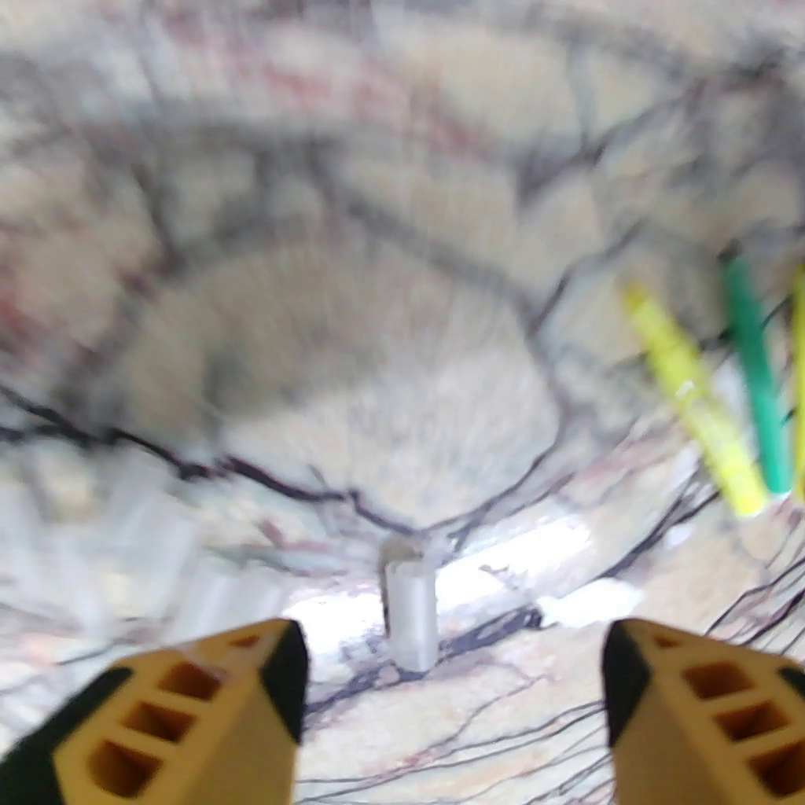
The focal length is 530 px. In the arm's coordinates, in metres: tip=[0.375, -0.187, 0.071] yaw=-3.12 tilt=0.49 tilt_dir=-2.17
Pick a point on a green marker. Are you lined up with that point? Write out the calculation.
Green marker: pixel (742, 303)
Spot straight below the gripper: (366, 523)
Offset right in the picture ≈ 0.144 m
Offset up in the picture ≈ 0.072 m
Picture right, in the arm's axes = (cos(yaw), sin(yaw)) = (cos(-3.12), sin(-3.12)) = (-1.000, -0.022)
Picture up, in the arm's axes = (-sin(yaw), cos(yaw)) = (0.022, -1.000)
Move = offset right · picture right + offset up · picture up = 0.144 · (-1.000, -0.022) + 0.072 · (0.022, -1.000) = (-0.142, -0.075) m
Goal = tip + move = (0.375, -0.187) + (-0.142, -0.075) = (0.233, -0.262) m
Length of the move = √((-0.142)² + (-0.075)²) = 0.161 m
Lined up (within 0.02 m)? 0.161 ≥ 0.02, so no
